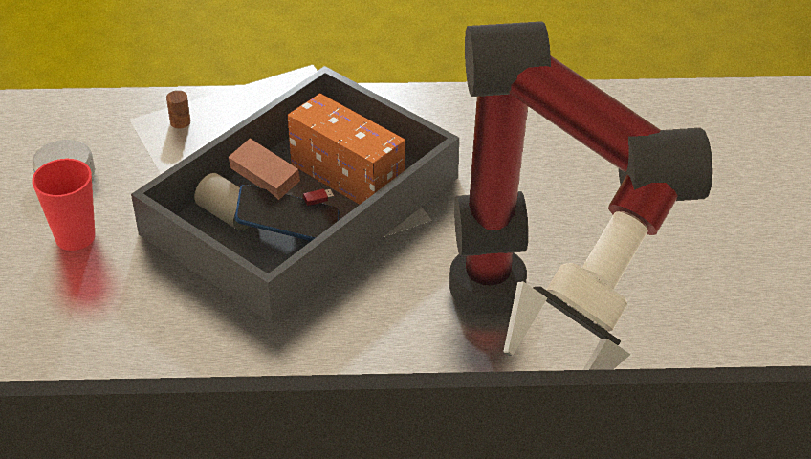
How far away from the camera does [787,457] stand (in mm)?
1466

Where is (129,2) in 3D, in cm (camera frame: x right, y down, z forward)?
(-69.6, -57.3, 351.1)

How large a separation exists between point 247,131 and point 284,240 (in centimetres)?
18.5

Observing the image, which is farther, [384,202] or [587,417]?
[384,202]

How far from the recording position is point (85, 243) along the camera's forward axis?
189.9cm

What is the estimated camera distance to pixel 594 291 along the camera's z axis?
1.446 m

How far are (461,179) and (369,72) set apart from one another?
1330mm

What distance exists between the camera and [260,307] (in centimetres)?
179.3

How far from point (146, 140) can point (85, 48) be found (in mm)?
1385

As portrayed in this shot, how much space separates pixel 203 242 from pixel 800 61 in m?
1.973

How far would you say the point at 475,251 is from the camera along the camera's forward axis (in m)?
1.742

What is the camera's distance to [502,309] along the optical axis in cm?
180.0

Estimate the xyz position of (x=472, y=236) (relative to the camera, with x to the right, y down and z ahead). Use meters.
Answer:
(0.084, 0.009, 1.725)

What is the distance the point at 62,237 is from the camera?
1880mm

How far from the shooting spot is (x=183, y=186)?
6.335 feet

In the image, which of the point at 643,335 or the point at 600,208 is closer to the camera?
the point at 643,335

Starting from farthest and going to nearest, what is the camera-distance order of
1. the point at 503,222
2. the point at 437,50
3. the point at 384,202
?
the point at 437,50 > the point at 384,202 > the point at 503,222
